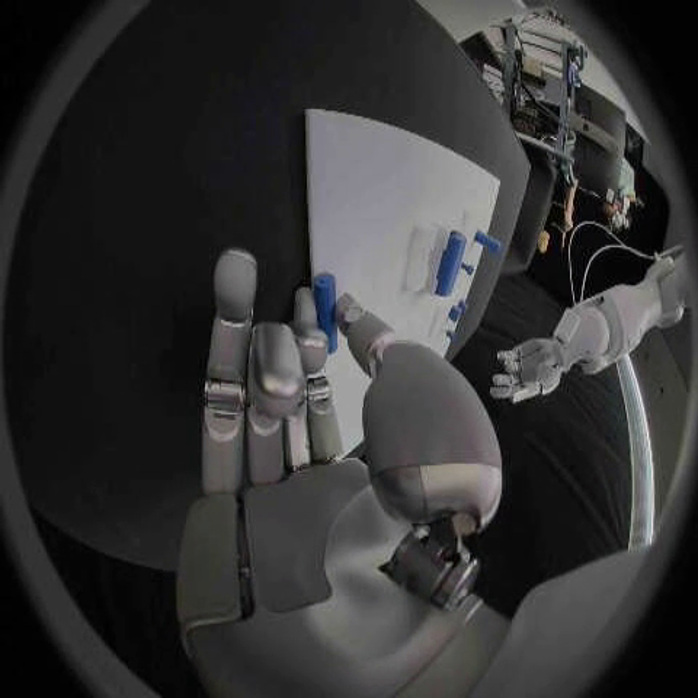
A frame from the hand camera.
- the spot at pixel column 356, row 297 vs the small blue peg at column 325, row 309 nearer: small blue peg at column 325, row 309
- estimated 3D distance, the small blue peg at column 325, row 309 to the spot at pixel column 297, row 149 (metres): 0.080
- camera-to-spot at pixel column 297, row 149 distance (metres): 0.082
